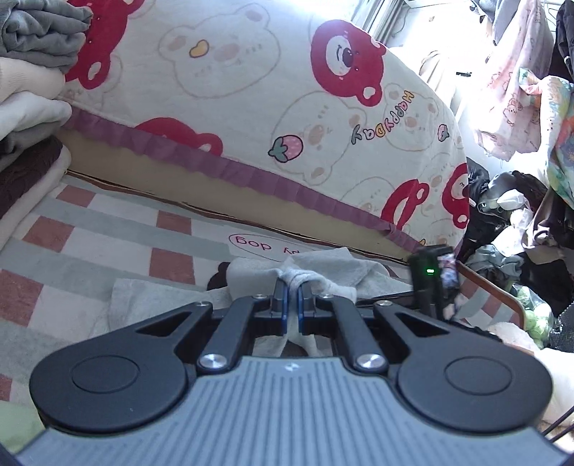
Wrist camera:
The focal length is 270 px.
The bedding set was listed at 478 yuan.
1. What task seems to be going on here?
Handling or folding laundry on a bed
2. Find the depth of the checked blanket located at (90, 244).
about 32.5 cm
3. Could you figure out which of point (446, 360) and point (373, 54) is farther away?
point (373, 54)
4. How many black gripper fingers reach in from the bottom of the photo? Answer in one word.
Two
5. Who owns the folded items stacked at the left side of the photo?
The photo can't tell us who owns them.
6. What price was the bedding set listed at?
478 yuan
